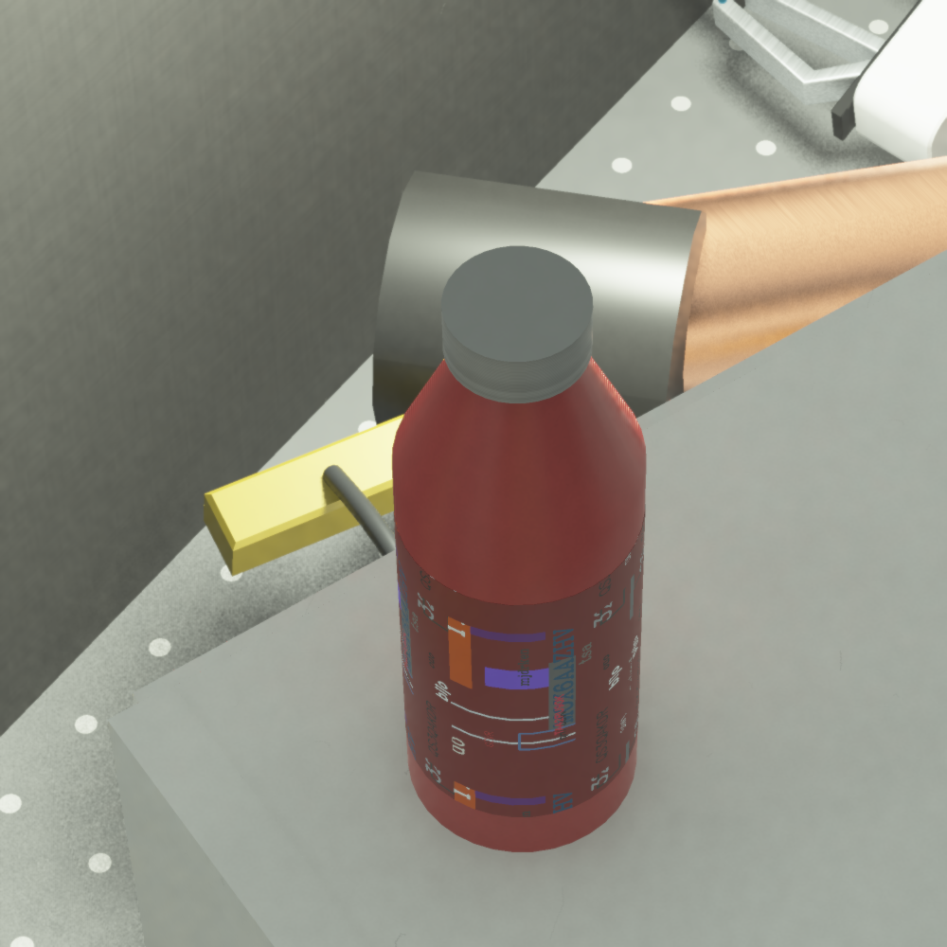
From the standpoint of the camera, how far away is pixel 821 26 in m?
1.70

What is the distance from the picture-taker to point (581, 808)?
0.85 metres

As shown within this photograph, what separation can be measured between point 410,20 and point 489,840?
0.82m

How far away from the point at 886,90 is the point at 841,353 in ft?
2.45

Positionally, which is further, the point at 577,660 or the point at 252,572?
the point at 252,572

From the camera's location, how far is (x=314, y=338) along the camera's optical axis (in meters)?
1.70

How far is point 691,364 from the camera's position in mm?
1419

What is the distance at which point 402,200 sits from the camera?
4.546 ft

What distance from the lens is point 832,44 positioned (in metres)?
1.71

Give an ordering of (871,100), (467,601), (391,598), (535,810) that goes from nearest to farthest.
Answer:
1. (467,601)
2. (535,810)
3. (391,598)
4. (871,100)

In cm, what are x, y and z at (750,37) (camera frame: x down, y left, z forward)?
(-19.7, -12.5, 170.6)

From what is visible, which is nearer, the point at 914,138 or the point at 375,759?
the point at 375,759

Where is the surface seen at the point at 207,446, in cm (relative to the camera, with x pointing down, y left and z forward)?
(-1.2, 11.7, 165.8)

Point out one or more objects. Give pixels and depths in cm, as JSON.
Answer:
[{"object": "bottle", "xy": [520, 562], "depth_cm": 76.8}]

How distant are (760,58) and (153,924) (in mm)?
857

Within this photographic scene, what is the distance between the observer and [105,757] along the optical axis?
1620 millimetres

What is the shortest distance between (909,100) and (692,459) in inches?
30.43

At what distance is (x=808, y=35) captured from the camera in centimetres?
172.1
